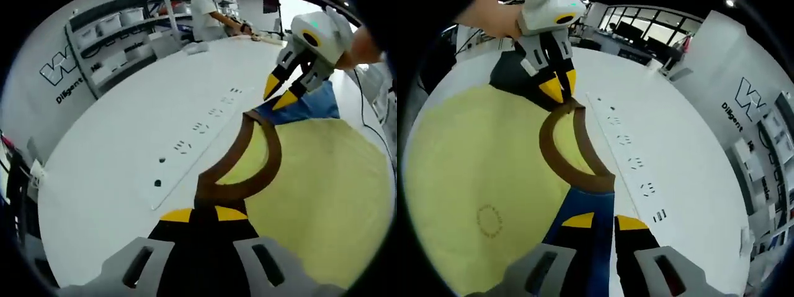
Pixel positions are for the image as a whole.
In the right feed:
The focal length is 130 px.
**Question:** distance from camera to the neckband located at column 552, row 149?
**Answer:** About 14.7 centimeters.

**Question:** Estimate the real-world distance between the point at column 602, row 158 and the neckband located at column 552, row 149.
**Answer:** About 6.3 centimeters.

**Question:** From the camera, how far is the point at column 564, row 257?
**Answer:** About 4.9 centimeters.

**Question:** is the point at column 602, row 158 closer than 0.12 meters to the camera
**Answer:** Nope.

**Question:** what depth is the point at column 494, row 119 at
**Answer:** About 13.6 centimeters.

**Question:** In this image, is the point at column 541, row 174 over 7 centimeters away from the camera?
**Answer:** Yep.

